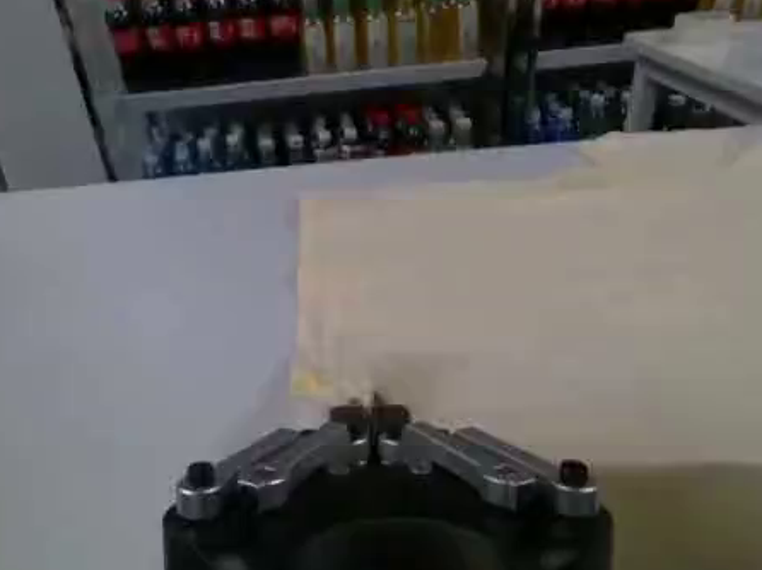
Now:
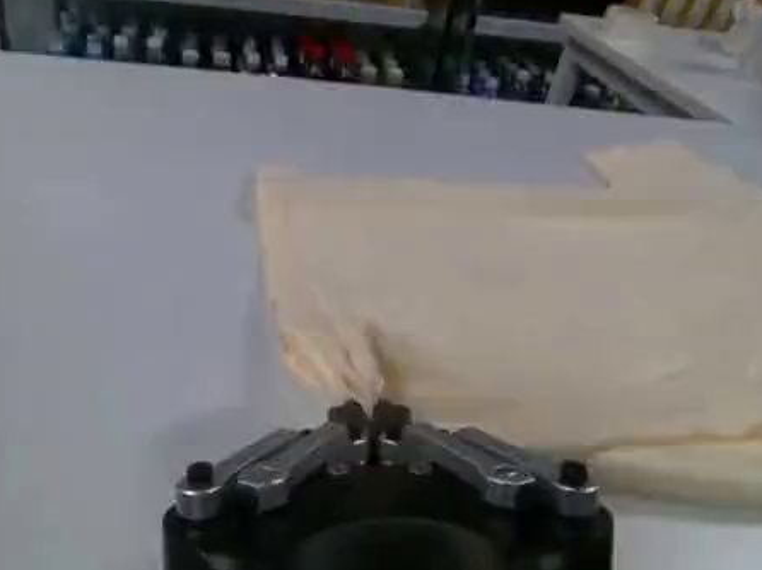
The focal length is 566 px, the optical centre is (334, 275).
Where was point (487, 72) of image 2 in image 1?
[558, 104]
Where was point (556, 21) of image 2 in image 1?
[621, 41]
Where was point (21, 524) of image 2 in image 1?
out of view
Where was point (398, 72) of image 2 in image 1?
[467, 121]
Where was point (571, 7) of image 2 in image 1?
[638, 23]
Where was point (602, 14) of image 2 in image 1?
[670, 24]
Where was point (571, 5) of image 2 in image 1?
[639, 21]
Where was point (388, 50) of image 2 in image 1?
[454, 102]
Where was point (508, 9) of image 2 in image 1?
[569, 39]
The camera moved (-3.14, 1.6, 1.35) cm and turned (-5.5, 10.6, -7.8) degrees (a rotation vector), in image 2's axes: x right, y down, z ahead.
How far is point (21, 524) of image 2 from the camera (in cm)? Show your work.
Same point in image 1: out of view, so can't triangulate
Depth by eye ≈ 21.4 cm
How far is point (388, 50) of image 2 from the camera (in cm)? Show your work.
Same point in image 1: (454, 102)
Lens distortion: small
Corrected for the turn = (454, 102) rotated by (5.5, -10.6, 7.8) degrees = (376, 57)
Parallax in x = 376 - 388 = -12 px
Pixels from centre = 376 - 334 = 42 px
Depth = (focal length · move right - pixels from centre · move ahead) / parallax = (566 · (-3.14) - 42 · 1.35) / (-12) = (-1777.24 - 56.7) / (-12) = -1833.94 / (-12) = 152.8 cm
